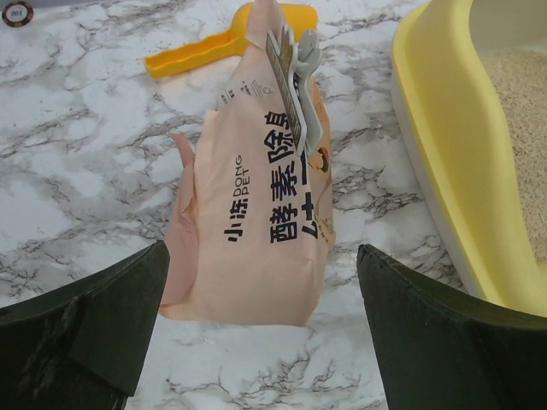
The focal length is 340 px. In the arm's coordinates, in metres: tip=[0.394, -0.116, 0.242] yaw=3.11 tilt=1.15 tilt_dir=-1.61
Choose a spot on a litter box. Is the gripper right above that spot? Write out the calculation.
Litter box: at (456, 130)
Going straight down, the gripper lands at: (263, 265)
Gap right in the picture ≈ 0.164 m
Gap up in the picture ≈ 0.120 m
Picture right, in the arm's axes = (cos(yaw), sin(yaw)) = (cos(3.11), sin(3.11)) = (-1.000, 0.032)
Picture up, in the arm's axes = (-sin(yaw), cos(yaw)) = (-0.032, -1.000)
Move = gap right * picture right + gap up * picture up = 0.164 * (-1.000, 0.032) + 0.120 * (-0.032, -1.000) = (-0.168, -0.115) m
Target = tip + move = (0.394, -0.116) + (-0.168, -0.115) = (0.226, -0.231) m
Length of the move = sqrt((-0.168)^2 + (-0.115)^2) = 0.204 m
Lined up (within 0.02 m)? 0.204 >= 0.02, so no
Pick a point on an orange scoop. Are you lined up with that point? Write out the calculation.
Orange scoop: at (228, 43)
Going straight down, the gripper lands at: (263, 265)
Gap right in the picture ≈ -0.047 m
Gap up in the picture ≈ 0.288 m
Picture right, in the arm's axes = (cos(yaw), sin(yaw)) = (cos(3.11), sin(3.11)) = (-1.000, 0.032)
Picture up, in the arm's axes = (-sin(yaw), cos(yaw)) = (-0.032, -1.000)
Move = gap right * picture right + gap up * picture up = -0.047 * (-1.000, 0.032) + 0.288 * (-0.032, -1.000) = (0.038, -0.290) m
Target = tip + move = (0.394, -0.116) + (0.038, -0.290) = (0.432, -0.406) m
Length of the move = sqrt(0.038^2 + (-0.290)^2) = 0.292 m
Lined up (within 0.02 m)? 0.292 >= 0.02, so no
